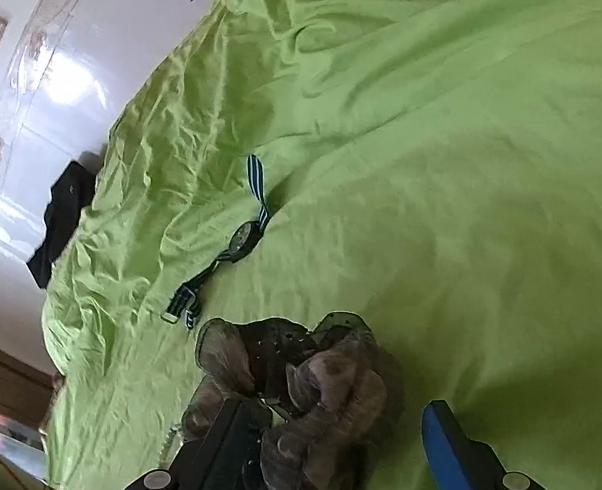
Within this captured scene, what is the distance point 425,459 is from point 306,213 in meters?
0.205

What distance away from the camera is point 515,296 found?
12.1 cm

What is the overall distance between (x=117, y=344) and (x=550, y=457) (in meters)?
0.658

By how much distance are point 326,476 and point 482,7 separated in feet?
0.895

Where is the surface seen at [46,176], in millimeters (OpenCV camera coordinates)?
(-638, -198, 782)

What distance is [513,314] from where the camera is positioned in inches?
4.64

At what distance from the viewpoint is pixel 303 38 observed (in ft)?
1.001

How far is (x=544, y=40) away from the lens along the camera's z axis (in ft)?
0.512

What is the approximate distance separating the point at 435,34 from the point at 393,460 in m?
0.253

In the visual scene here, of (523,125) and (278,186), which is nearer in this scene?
(523,125)

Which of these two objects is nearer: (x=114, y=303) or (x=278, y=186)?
(x=278, y=186)

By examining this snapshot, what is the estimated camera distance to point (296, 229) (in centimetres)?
29.1

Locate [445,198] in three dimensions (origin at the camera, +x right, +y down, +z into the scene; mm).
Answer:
(72, -25, 180)

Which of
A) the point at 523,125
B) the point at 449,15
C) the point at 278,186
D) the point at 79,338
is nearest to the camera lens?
the point at 523,125

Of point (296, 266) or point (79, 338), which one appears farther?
point (79, 338)

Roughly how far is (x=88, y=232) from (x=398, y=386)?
597 mm

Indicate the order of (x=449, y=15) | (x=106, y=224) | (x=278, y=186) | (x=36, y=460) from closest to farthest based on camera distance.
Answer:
1. (x=449, y=15)
2. (x=278, y=186)
3. (x=106, y=224)
4. (x=36, y=460)

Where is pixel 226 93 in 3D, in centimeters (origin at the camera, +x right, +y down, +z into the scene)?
(-8.5, -17.3, 40.0)

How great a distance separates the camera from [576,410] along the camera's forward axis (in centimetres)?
8.3

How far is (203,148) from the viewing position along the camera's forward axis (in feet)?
1.422

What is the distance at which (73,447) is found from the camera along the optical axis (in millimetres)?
564

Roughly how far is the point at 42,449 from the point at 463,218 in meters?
1.508

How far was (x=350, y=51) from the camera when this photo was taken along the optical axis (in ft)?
0.875
